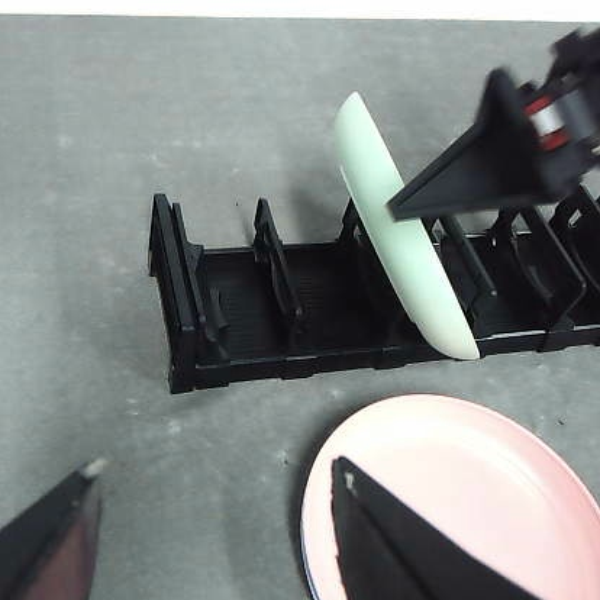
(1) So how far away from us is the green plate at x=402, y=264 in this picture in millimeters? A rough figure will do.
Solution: 376
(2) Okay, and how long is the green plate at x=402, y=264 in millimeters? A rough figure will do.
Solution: 172
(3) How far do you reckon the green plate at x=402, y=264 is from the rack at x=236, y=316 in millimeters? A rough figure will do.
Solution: 151
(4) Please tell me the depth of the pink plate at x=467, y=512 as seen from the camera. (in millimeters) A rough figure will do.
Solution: 435
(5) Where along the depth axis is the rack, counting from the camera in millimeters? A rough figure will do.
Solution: 494
